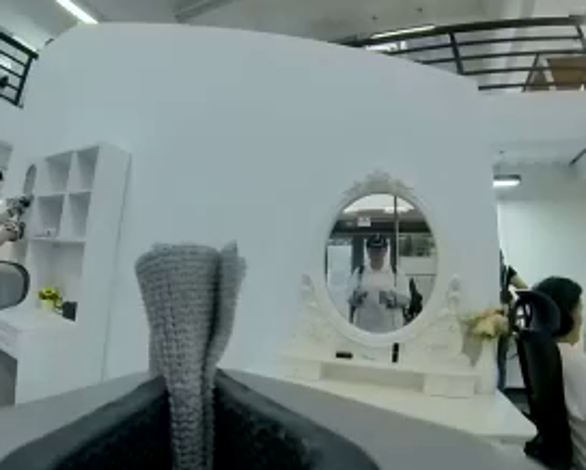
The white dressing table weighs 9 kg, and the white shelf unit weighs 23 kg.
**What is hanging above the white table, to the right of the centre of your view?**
An oval mirror with an ornate white frame

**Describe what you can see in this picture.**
A grey knitted item is held up close in front of a white wall, with a white dressing table and oval mirror showing a person's reflection, white shelves on the left, and a person near a black chair on the right.

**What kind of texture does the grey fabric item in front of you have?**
It has a ribbed, knitted texture.

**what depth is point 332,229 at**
1.46 m

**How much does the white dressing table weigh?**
9 kg

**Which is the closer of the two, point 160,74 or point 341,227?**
point 341,227

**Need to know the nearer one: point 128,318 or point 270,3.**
point 128,318

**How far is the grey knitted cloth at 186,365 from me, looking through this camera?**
0.09 m

